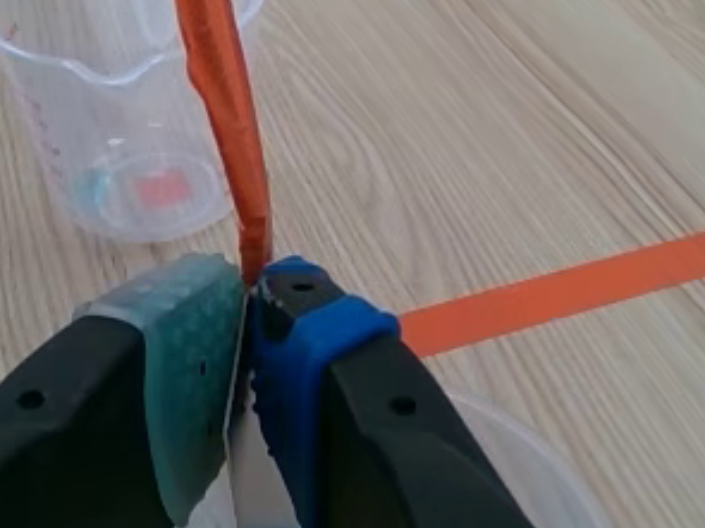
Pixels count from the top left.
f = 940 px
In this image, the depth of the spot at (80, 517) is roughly 9 cm.
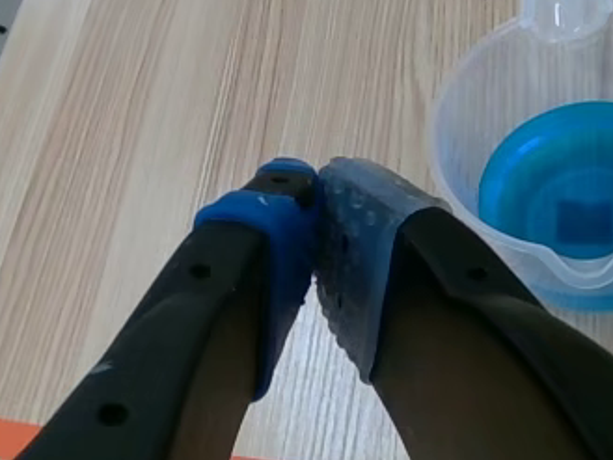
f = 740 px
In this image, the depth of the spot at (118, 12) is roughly 48 cm.
